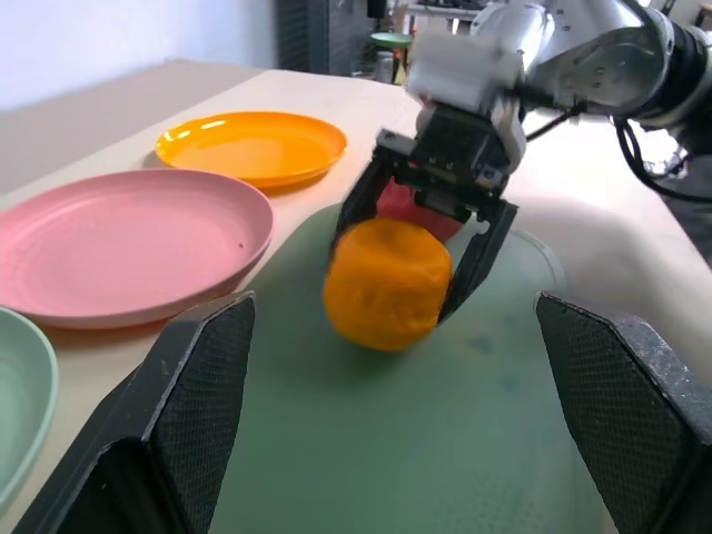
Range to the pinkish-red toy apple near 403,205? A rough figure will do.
0.29m

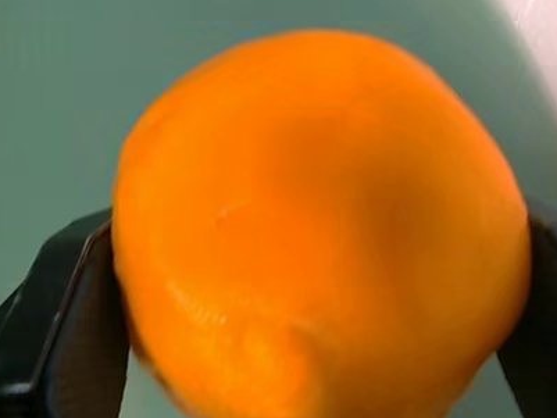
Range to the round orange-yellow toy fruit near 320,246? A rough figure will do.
0.07m

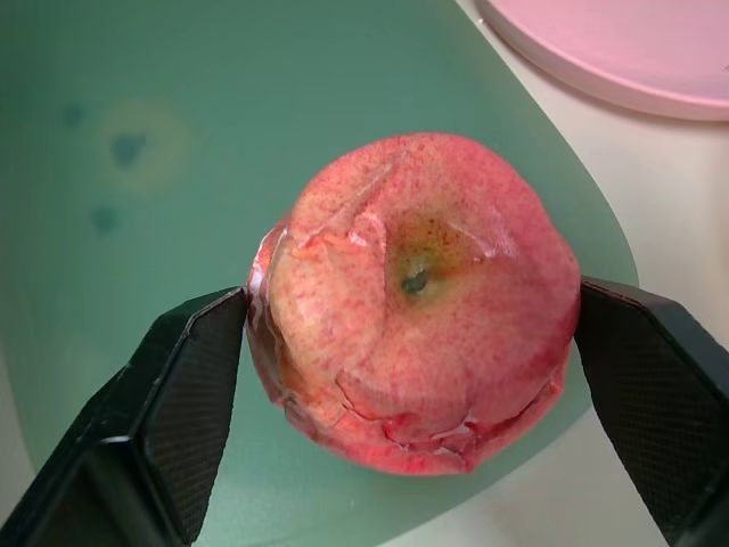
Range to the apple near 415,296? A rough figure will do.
0.08m

